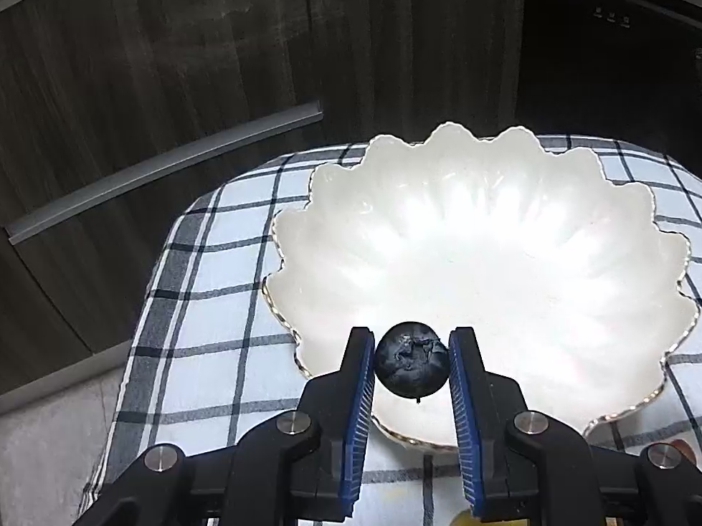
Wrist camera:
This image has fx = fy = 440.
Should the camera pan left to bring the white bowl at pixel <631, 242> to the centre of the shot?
no
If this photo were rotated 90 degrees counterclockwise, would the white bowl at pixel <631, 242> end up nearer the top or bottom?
top
